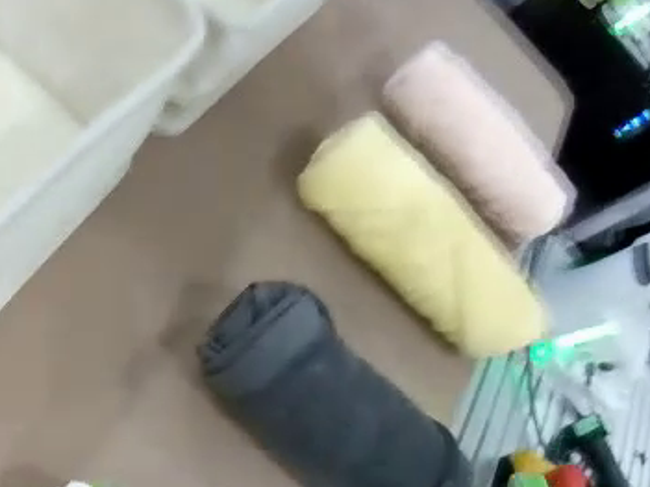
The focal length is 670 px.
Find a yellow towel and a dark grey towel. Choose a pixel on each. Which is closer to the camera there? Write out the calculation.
Yellow towel: pixel (404, 219), depth ~ 48.9 cm
Dark grey towel: pixel (350, 436), depth ~ 39.2 cm
Depths: 39.2 < 48.9
Closer to the camera: dark grey towel
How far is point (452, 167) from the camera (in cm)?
62.2
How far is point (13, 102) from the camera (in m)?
0.40
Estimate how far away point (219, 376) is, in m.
0.39
